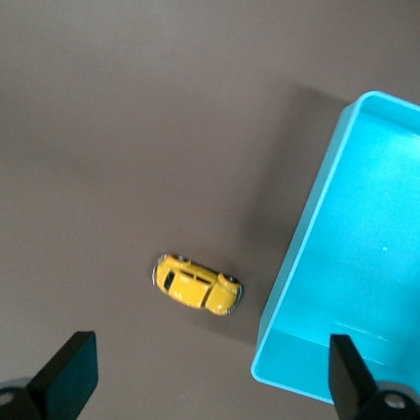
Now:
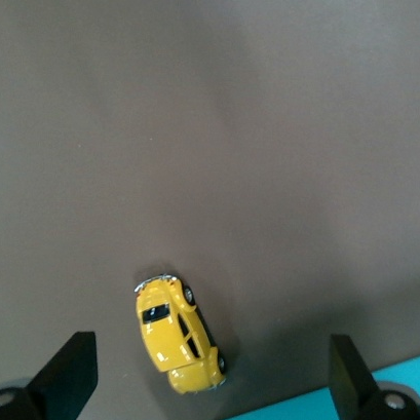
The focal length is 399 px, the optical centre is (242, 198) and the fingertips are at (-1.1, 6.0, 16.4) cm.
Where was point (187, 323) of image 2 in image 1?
[189, 271]
